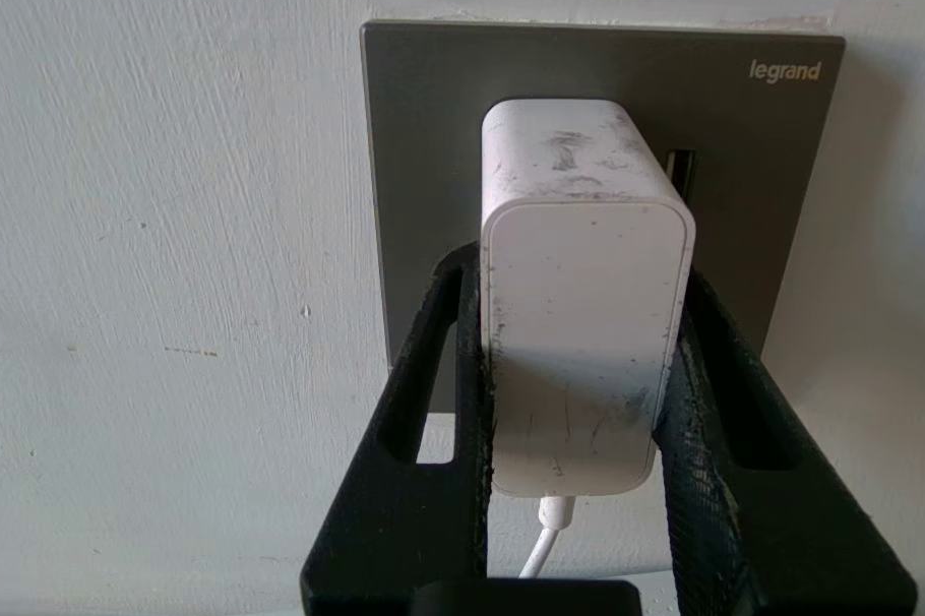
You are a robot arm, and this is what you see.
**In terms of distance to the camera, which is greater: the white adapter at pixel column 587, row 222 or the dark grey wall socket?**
the dark grey wall socket

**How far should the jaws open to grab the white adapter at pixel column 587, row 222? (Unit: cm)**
3.0 cm

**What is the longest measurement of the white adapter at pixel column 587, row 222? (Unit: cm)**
7.3 cm

